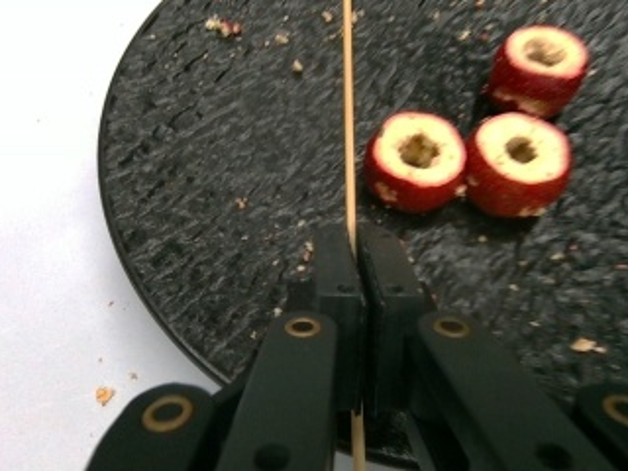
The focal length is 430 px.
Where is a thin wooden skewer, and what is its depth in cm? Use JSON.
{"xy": [350, 146], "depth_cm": 14.1}
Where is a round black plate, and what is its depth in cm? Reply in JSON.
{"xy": [222, 126], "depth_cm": 14.1}
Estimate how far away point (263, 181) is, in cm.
13.5
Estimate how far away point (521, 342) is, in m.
0.112
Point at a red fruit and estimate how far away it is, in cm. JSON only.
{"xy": [413, 163], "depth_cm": 12.8}
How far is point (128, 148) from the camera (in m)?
0.128
